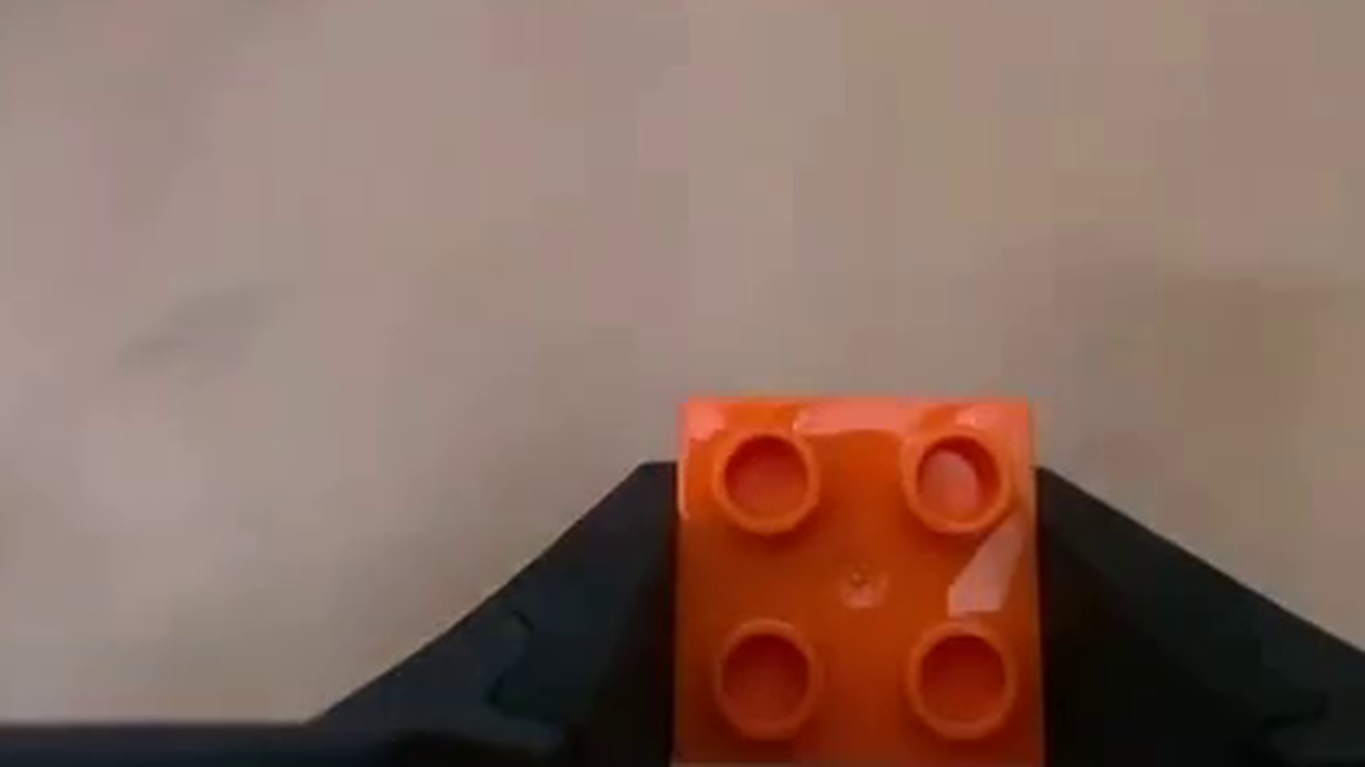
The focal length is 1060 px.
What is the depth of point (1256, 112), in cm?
15.1
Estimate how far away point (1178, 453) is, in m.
0.14
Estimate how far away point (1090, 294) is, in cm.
14.1
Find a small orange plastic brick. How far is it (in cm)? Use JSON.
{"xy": [859, 661], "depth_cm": 8.9}
